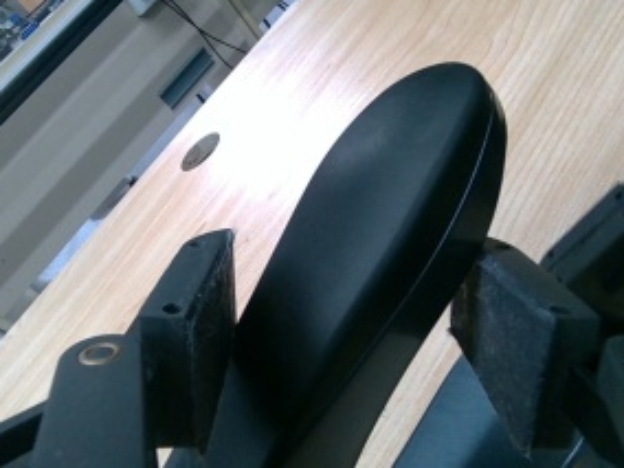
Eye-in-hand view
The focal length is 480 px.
Work out how far point (x=251, y=20) is from the camera's viewpoint.
A. 153.7 cm
B. 282.2 cm
Answer:
A. 153.7 cm
At what distance from the camera does point (x=179, y=201) appear?
A. 24.4 cm
B. 42.2 cm
Answer:
B. 42.2 cm
Depth estimate for point (x=16, y=18), please.
A. 146.6 cm
B. 100.5 cm
C. 68.8 cm
Answer:
A. 146.6 cm
